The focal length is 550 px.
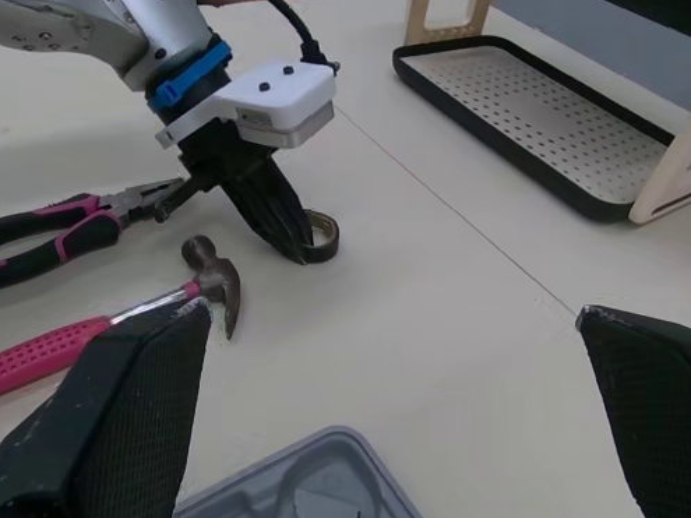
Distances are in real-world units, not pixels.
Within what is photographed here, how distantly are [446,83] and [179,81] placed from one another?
310 mm

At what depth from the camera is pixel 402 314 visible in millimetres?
331

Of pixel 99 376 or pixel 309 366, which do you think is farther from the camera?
pixel 309 366

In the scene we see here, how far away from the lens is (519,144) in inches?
18.19

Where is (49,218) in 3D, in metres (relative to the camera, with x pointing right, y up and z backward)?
(-0.185, 0.025, -0.345)

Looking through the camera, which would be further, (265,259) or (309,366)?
(265,259)

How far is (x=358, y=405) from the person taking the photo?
0.280m

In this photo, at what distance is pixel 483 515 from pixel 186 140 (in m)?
0.247

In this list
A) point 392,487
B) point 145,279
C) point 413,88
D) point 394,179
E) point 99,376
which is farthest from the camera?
point 413,88

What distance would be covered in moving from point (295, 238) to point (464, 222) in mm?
136

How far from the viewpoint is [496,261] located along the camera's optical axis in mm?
378

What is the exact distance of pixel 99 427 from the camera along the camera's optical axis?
6.1 centimetres

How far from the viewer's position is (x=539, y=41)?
68.8 cm

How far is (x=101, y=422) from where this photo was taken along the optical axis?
62 mm

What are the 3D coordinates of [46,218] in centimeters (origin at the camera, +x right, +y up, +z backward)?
(-18.6, 2.5, -34.5)

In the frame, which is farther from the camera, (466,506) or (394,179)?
(394,179)

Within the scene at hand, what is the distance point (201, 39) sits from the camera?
30.7 cm

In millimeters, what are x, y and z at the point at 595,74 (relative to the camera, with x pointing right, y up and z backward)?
(289, 214, -633)

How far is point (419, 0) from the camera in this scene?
542 mm

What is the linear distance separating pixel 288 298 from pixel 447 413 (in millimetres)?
115

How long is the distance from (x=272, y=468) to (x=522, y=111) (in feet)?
1.327

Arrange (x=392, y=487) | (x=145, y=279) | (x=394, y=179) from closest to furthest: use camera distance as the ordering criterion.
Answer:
(x=392, y=487), (x=145, y=279), (x=394, y=179)
